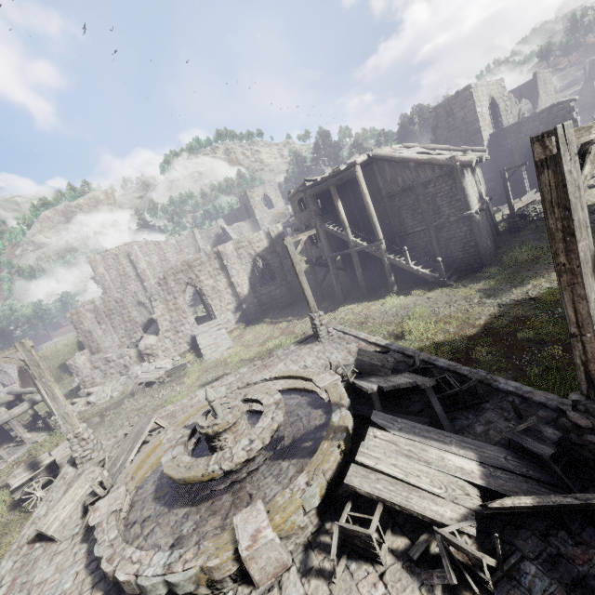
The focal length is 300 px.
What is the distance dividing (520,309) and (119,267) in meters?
45.2

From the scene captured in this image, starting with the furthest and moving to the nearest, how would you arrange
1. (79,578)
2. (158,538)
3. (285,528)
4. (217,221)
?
(217,221)
(79,578)
(158,538)
(285,528)

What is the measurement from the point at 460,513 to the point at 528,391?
3.29 metres

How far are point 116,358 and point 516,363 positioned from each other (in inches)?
1054

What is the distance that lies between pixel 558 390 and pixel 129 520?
10.2 meters

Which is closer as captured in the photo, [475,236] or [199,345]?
[475,236]

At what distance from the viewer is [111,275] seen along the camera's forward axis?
41312 mm

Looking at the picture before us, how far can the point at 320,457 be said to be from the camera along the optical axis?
5.60 m

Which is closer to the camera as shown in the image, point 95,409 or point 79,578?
point 79,578

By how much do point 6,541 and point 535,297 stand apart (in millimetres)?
22419

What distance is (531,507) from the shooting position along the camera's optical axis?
3.81 metres

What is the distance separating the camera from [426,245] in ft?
67.0

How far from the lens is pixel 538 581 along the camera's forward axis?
3508 mm

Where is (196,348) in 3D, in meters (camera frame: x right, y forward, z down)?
(-8.82, 26.00, 4.43)

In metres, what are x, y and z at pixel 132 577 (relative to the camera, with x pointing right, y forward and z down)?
(-2.63, 4.74, 4.47)

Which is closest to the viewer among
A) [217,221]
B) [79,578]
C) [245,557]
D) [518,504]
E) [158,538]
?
[518,504]

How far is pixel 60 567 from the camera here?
6.45 m

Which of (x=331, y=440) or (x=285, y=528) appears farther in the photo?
(x=331, y=440)

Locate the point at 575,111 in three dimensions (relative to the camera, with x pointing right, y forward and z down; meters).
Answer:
(20.90, 22.41, -14.04)

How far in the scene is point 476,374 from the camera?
7223mm

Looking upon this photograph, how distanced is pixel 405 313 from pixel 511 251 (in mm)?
8226

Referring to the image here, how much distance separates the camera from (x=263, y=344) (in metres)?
22.0

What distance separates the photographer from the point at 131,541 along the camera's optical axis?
5703 millimetres
